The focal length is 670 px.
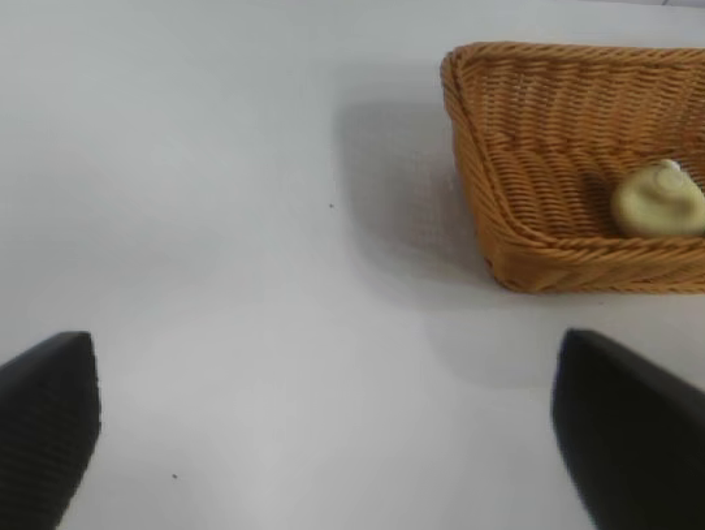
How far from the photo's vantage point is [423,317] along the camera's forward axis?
439 millimetres

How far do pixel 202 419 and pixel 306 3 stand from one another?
1.452 feet

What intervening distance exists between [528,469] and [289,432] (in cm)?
13.3

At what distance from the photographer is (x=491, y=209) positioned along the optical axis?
392 mm

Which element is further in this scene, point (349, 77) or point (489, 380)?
point (349, 77)

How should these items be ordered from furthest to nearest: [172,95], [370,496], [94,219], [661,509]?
[172,95] → [94,219] → [370,496] → [661,509]

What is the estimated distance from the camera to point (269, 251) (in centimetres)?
45.7

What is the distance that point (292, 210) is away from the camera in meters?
0.484

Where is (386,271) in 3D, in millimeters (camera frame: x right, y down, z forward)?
(23, 4, 459)

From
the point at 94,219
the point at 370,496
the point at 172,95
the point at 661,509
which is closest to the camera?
the point at 661,509

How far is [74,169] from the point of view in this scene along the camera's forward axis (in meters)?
0.483

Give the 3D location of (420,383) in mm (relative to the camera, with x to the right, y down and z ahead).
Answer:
(41, 71, 406)

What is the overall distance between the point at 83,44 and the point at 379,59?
0.852 feet

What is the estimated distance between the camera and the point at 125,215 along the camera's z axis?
0.462 m

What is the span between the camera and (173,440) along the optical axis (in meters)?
0.364

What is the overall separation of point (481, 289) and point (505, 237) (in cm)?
8.7

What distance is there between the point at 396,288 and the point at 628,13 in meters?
0.461

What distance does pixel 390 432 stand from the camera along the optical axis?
1.256ft

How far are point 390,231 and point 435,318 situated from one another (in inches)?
3.07

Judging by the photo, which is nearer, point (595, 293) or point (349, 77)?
point (595, 293)

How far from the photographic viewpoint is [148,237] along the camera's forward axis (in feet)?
1.482

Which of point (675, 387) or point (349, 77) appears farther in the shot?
point (349, 77)

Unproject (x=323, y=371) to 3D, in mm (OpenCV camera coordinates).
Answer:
(-17, 63, 402)
